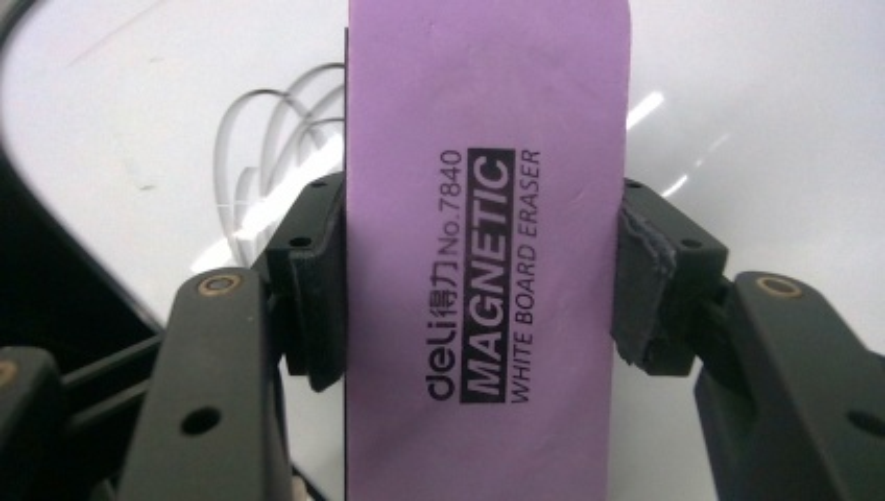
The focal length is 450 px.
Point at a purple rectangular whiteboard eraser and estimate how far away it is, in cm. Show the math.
Pixel: (487, 80)
Edge pixels: (349, 250), (614, 250)
Apparent size = 614 - 349 = 265 px
Physical size ≈ 5.3 cm
Depth = focal length * physical size / apparent size = 450 * 5.3 / 265 = 9.0 cm
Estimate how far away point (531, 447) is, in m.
0.10
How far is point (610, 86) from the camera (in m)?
0.09
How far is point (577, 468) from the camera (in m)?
0.10
